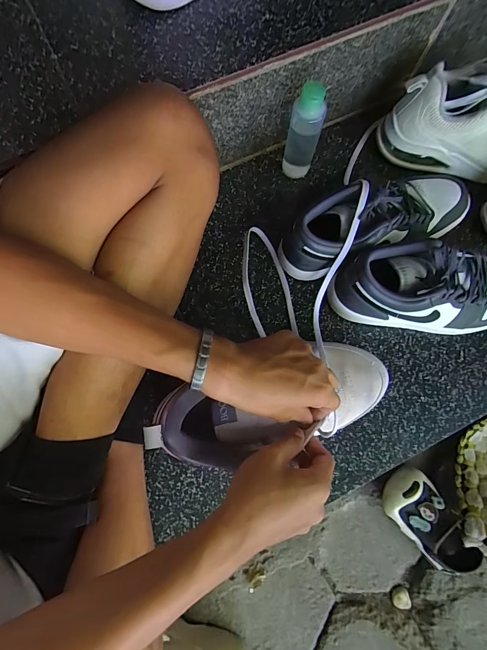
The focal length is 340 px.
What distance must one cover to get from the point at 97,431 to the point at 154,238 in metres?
0.205

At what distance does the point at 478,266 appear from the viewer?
0.432 meters

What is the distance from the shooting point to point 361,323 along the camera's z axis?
1.562 feet

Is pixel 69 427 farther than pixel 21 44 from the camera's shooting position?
No

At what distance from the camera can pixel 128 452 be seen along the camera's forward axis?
0.389 meters

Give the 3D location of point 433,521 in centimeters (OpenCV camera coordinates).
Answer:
(28.4, 29.3, 50.3)

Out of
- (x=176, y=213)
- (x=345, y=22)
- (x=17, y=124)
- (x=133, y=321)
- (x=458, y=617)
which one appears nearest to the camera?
(x=133, y=321)

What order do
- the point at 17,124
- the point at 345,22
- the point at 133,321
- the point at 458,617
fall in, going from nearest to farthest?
1. the point at 133,321
2. the point at 17,124
3. the point at 345,22
4. the point at 458,617

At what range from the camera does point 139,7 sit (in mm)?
391

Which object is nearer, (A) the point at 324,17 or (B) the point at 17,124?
(B) the point at 17,124

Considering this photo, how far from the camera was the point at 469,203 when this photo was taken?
1.602 feet

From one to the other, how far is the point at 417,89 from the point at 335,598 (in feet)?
2.513

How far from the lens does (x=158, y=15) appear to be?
1.292 feet

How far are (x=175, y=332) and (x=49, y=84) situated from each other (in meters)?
0.321

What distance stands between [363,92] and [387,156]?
0.107 meters

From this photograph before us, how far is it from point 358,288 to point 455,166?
0.295m

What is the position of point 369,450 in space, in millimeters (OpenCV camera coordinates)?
(168, 167, 448)

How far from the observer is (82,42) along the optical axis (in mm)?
382

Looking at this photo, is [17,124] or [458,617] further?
[458,617]

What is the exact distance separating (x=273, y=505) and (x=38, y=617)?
0.638ft

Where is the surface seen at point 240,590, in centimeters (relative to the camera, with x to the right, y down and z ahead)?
(-0.5, 42.0, 53.2)

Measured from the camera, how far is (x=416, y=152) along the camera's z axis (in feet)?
1.689

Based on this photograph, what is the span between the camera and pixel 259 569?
1.745ft
